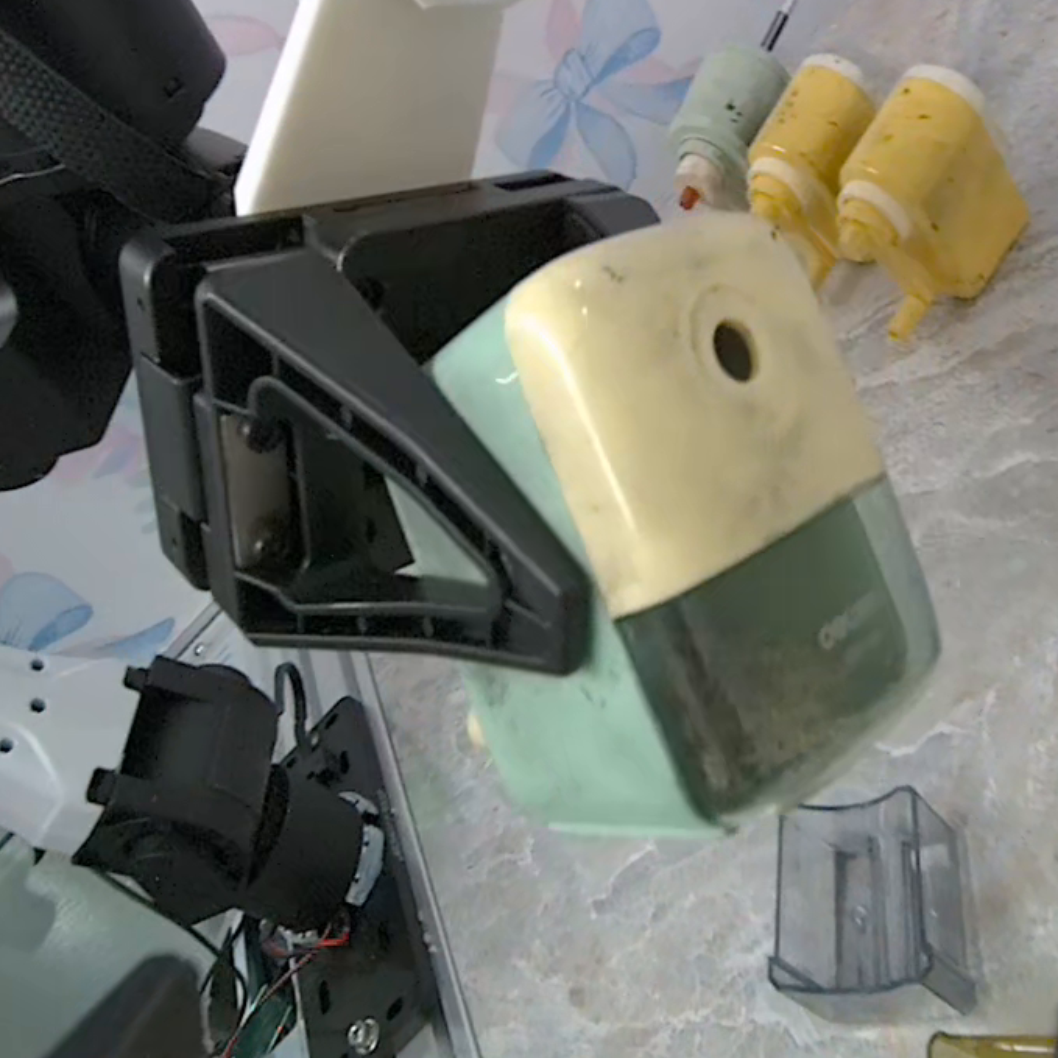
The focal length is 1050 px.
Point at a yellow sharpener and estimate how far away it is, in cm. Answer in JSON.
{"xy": [934, 217], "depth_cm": 46.6}
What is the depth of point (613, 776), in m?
0.15
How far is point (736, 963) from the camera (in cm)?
39.5
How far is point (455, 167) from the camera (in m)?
0.22
